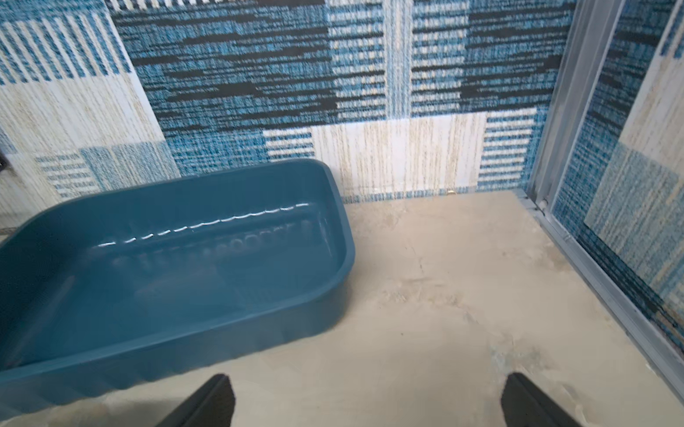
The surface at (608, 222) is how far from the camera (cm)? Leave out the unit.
33.3
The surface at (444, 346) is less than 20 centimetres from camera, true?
No.
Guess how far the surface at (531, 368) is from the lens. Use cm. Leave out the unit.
23.2
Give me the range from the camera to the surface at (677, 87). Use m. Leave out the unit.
0.249
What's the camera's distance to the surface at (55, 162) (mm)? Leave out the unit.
482
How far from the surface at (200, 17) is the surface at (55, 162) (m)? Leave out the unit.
0.314
